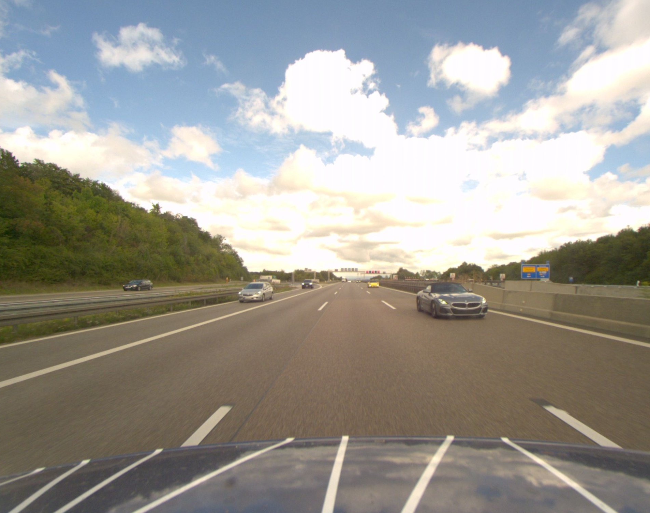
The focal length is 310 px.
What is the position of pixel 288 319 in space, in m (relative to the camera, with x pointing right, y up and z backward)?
(-1.50, -2.69, -13.15)

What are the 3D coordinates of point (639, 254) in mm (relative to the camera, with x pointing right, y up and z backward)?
(70696, 417, -64780)

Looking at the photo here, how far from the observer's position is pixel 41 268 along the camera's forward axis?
38.5 metres

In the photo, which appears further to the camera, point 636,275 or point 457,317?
point 636,275

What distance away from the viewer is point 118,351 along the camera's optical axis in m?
7.94

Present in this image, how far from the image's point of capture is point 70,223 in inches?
1932

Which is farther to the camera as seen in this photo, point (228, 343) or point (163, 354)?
point (228, 343)

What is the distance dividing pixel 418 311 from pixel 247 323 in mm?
7502

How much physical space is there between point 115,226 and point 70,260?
22070 mm

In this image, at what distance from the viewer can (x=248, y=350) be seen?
7.50 metres

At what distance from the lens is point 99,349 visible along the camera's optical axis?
325 inches

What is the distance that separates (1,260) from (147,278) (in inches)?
1106

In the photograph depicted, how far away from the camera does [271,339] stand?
28.3 feet

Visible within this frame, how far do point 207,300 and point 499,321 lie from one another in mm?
18629

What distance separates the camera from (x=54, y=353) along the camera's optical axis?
794 cm

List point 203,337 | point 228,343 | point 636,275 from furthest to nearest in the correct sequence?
point 636,275 > point 203,337 > point 228,343

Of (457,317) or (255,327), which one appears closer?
(255,327)

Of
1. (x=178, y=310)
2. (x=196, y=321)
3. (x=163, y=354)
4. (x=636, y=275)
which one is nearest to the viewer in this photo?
(x=163, y=354)

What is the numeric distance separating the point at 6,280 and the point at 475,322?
44200mm

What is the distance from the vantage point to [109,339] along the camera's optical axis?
31.9 ft

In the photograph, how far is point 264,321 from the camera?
41.6 feet

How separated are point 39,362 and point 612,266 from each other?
10231cm

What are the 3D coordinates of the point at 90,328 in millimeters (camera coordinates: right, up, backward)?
(-8583, -2738, -11964)
